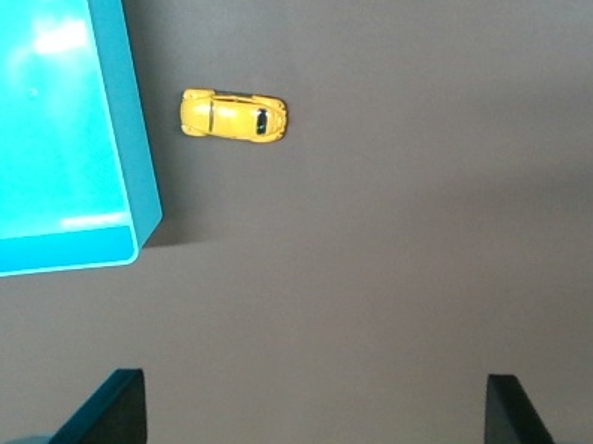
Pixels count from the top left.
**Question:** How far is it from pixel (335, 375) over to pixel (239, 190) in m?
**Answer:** 0.243

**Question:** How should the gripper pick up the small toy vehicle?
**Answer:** Close the jaws gently across its narrow sides and lift it straight up.

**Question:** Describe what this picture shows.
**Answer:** A yellow toy car sits on a plain grey surface beside a bright blue bin, with two dark gripper fingers at the bottom edge.

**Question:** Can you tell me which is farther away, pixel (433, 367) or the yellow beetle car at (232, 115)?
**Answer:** pixel (433, 367)

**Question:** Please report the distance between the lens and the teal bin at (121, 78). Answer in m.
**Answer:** 0.549

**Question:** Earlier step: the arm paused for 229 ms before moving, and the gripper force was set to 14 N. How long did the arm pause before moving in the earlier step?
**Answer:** The arm paused for 229 ms.

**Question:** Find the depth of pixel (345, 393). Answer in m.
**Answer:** 0.687

